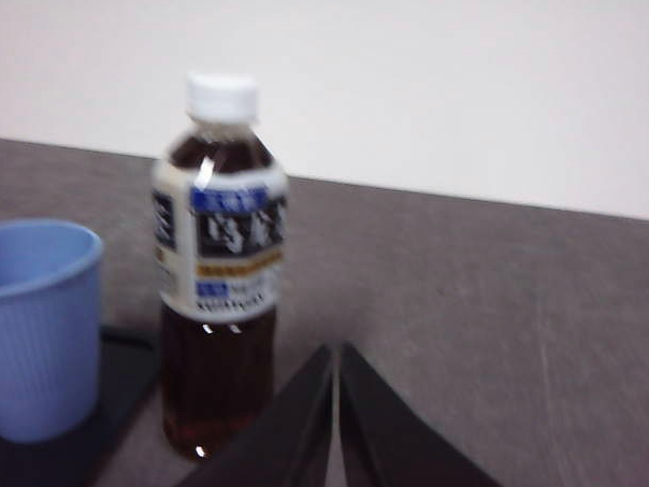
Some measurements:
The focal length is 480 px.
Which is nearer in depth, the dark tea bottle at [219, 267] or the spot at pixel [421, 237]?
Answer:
dark tea bottle at [219, 267]
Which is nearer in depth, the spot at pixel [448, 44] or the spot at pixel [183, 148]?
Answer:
spot at pixel [183, 148]
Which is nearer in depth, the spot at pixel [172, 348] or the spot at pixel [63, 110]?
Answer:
spot at pixel [172, 348]
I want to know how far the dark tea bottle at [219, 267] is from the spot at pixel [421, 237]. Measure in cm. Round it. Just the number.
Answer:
40
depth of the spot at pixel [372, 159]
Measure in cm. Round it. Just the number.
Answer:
70
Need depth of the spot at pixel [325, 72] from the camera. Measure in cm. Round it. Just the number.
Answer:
66
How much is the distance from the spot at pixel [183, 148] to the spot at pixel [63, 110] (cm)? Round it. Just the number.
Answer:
63
